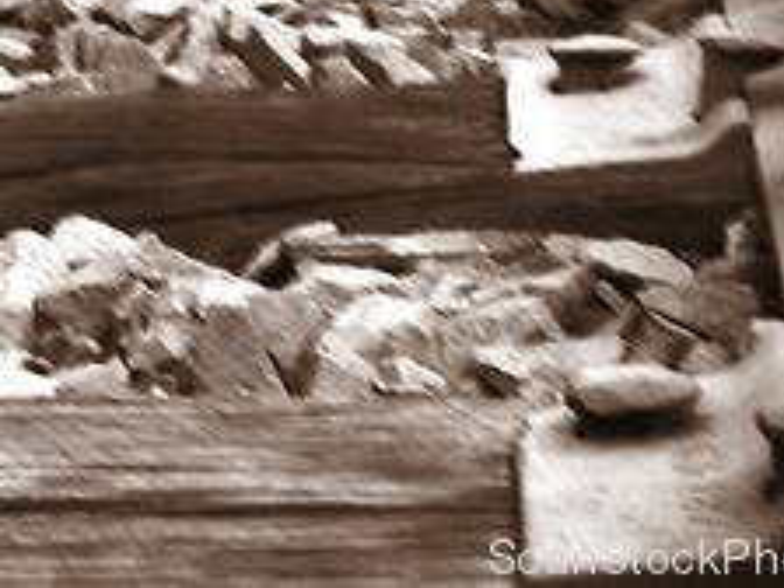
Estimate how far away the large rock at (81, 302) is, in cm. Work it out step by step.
Opposite edges: (99, 254), (98, 362)
Actual size: about 4.8 cm
Apparent size = sqrt((99 - 98)^2 + (362 - 254)^2) = 108 px
Focal length: about 5340 px
Distance = focal length * actual size / apparent size = 5340 * 4.8 / 108 = 237.3 cm
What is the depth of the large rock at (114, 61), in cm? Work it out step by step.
Opposite edges: (53, 49), (160, 64)
Actual size: about 5.2 cm
Apparent size = sqrt((160 - 53)^2 + (64 - 49)^2) = 108 px
Distance = focal length * actual size / apparent size = 5340 * 5.2 / 108 = 257.1 cm
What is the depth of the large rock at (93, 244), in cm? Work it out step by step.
Opposite edges: (52, 245), (132, 237)
Actual size: about 3.6 cm
Apparent size = sqrt((132 - 52)^2 + (245 - 237)^2) = 80 px
Distance = focal length * actual size / apparent size = 5340 * 3.6 / 80 = 240.3 cm
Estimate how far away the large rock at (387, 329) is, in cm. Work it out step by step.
Opposite edges: (324, 334), (437, 334)
Actual size: about 4.9 cm
Apparent size = 437 - 324 = 113 px
Distance = focal length * actual size / apparent size = 5340 * 4.9 / 113 = 231.6 cm
